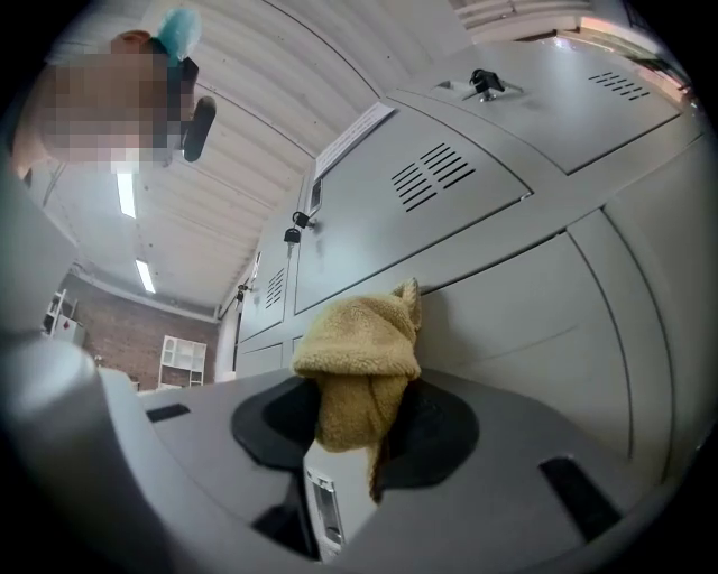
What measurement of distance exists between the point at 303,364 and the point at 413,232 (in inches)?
4.63

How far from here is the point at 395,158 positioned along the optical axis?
173 mm

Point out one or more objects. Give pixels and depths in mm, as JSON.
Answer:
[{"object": "yellow fleece cloth", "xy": [360, 348], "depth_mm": 69}]

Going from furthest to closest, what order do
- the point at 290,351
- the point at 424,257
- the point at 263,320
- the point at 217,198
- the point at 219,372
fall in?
1. the point at 219,372
2. the point at 217,198
3. the point at 263,320
4. the point at 290,351
5. the point at 424,257

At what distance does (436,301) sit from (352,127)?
43.3 cm

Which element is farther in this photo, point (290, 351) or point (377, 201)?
point (290, 351)

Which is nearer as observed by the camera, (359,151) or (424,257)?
(424,257)

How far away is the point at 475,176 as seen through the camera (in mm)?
102

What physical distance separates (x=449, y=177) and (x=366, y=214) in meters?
0.09

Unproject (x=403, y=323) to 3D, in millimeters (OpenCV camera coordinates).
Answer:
(24, 22, 88)

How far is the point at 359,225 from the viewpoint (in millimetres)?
177

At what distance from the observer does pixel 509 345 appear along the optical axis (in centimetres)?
6.5

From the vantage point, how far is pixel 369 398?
6.9cm

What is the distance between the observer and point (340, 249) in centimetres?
18.7

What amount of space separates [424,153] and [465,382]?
0.20 m

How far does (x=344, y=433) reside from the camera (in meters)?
0.07

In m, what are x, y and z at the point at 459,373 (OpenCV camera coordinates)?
(0.055, 0.050, 0.078)

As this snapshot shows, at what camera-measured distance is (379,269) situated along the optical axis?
14.0 cm
